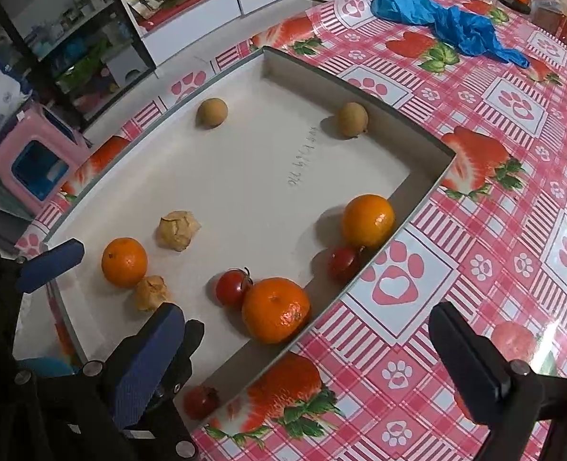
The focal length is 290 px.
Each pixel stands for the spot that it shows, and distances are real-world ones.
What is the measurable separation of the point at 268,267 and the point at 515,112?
29.3 cm

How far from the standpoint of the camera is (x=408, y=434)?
0.139 metres

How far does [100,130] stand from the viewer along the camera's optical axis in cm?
115.7

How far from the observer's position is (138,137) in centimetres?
22.9

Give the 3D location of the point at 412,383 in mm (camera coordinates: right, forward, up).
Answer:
(79, 153, -97)

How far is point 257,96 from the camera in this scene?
266 millimetres

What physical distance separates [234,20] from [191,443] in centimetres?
176.0

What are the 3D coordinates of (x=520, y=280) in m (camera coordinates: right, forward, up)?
(0.172, 0.160, -0.039)

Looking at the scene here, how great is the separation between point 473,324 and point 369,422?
0.094m

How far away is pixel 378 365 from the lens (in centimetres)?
16.2

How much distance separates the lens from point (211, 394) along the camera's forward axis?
15.7 cm

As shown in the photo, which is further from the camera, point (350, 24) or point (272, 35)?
point (350, 24)

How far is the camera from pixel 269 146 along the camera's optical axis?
238mm

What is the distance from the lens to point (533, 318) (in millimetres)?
147

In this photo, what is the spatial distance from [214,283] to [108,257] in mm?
83

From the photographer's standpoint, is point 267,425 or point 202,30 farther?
point 202,30

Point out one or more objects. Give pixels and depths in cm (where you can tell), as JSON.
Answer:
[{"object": "pink stool", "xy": [37, 164]}, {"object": "shallow white tray", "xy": [427, 182]}, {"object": "blue plastic bag", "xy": [446, 21], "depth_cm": 27.4}]

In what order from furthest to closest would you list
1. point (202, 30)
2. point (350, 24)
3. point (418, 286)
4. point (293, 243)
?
1. point (202, 30)
2. point (350, 24)
3. point (293, 243)
4. point (418, 286)
